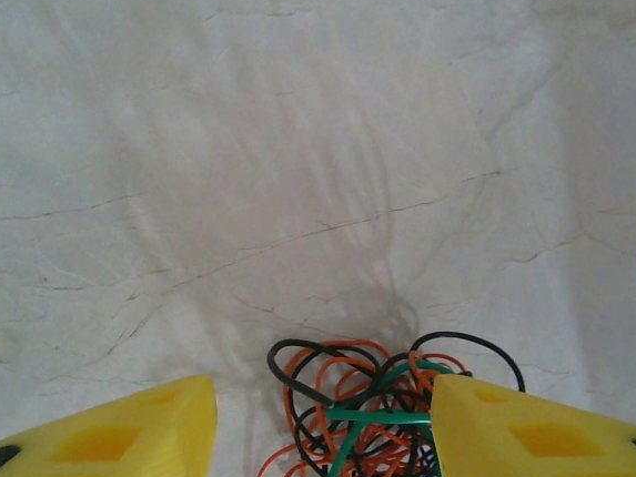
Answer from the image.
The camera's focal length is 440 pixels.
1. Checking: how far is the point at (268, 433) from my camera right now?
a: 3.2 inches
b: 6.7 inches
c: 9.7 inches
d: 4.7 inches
b: 6.7 inches
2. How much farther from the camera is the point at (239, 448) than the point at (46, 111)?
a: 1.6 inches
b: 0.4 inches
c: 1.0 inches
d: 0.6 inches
a: 1.6 inches
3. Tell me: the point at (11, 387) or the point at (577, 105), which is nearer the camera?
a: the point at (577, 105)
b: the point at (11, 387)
b: the point at (11, 387)
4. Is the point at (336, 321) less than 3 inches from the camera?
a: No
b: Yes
a: No
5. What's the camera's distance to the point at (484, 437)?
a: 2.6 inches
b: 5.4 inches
a: 2.6 inches
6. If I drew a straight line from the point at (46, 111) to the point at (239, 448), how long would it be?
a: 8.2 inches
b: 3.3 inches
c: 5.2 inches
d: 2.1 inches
c: 5.2 inches
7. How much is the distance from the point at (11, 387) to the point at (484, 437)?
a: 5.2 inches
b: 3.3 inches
a: 5.2 inches
